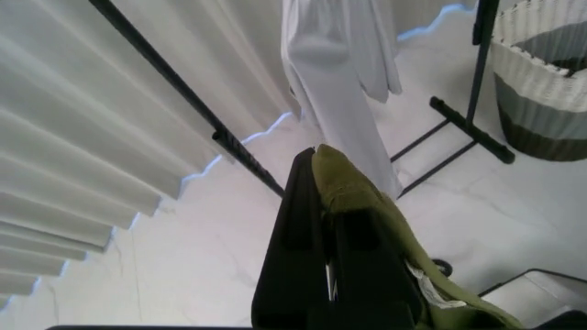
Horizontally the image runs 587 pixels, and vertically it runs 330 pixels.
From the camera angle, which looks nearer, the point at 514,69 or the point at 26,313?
the point at 514,69

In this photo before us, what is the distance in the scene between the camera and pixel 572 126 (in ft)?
2.78

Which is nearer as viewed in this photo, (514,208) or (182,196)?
(514,208)

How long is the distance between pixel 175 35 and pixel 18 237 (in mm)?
1188

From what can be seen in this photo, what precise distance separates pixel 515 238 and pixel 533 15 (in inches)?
27.65

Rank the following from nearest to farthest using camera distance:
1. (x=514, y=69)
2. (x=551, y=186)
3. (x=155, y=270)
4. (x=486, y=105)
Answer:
(x=514, y=69) → (x=551, y=186) → (x=486, y=105) → (x=155, y=270)

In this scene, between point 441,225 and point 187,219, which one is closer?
point 441,225

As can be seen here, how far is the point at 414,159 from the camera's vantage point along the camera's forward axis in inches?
48.78

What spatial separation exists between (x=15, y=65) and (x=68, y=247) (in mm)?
990

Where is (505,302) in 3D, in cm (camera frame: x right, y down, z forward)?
(51.7, 32.8, 71.1)

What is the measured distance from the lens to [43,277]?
5.692 feet

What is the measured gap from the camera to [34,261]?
61.44 inches

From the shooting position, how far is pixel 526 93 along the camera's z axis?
0.84 meters

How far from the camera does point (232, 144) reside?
2.190ft

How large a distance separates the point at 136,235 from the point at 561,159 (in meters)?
1.94

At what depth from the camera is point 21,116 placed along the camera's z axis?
1.02 m

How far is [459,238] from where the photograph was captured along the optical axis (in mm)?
1042

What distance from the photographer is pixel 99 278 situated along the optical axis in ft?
5.20

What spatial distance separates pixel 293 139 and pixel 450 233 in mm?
821

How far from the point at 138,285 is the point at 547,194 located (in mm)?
1777

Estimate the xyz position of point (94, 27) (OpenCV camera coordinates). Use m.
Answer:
(-0.646, -0.460, 0.957)

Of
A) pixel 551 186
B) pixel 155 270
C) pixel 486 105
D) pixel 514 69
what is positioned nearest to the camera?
pixel 514 69

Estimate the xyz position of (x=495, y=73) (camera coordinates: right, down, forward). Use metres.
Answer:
(0.656, -0.302, 0.947)
